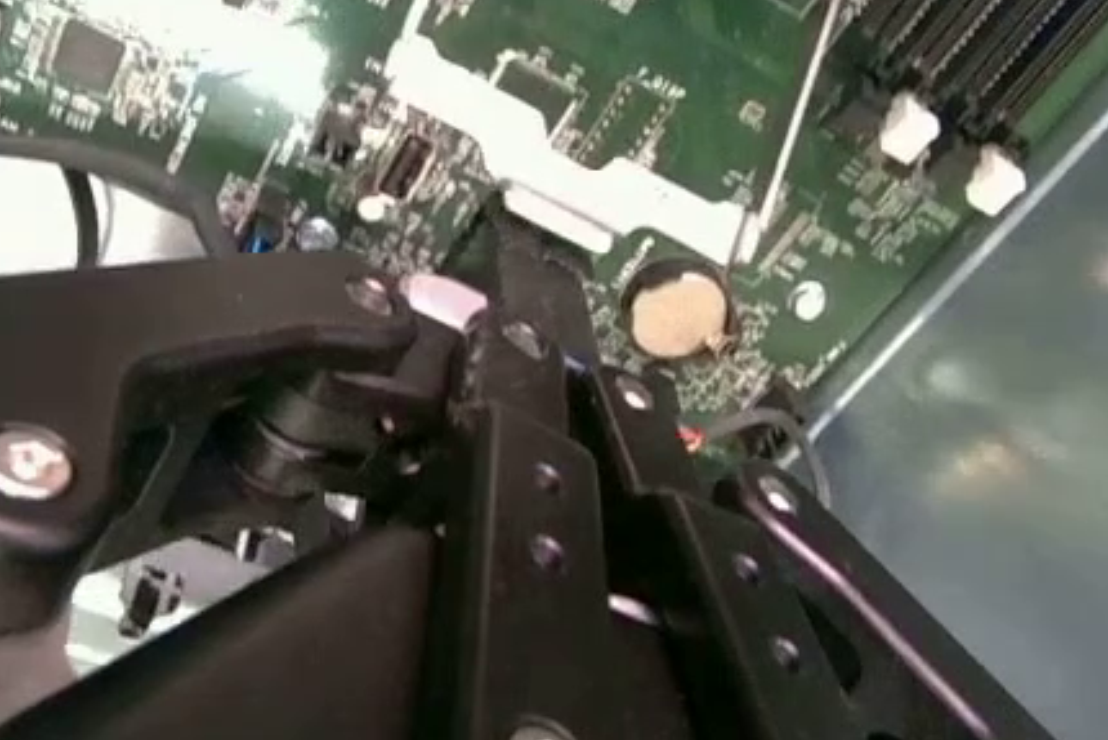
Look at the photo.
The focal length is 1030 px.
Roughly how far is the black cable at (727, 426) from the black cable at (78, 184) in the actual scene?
14.4 centimetres.
